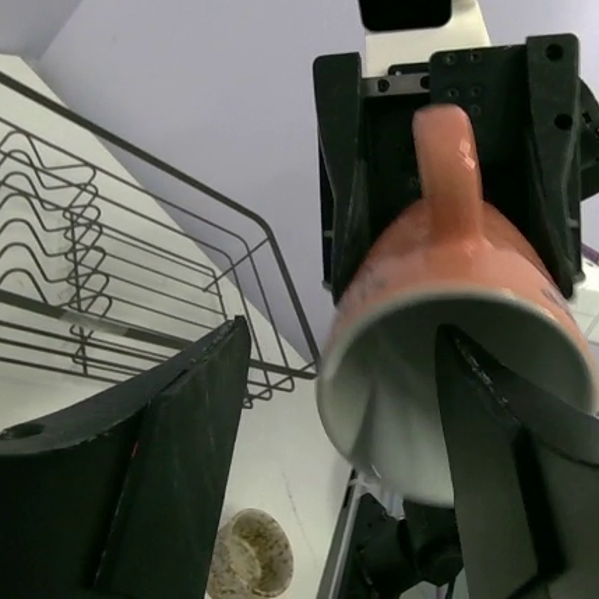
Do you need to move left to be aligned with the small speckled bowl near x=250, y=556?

Yes.

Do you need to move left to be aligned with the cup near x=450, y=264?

No.

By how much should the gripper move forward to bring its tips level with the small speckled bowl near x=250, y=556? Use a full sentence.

Counting only the direction the gripper points, the small speckled bowl near x=250, y=556 is ahead of the jaw tips by 26 mm.

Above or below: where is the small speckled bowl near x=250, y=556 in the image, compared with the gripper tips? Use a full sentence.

In the image, the small speckled bowl near x=250, y=556 is below the gripper tips.

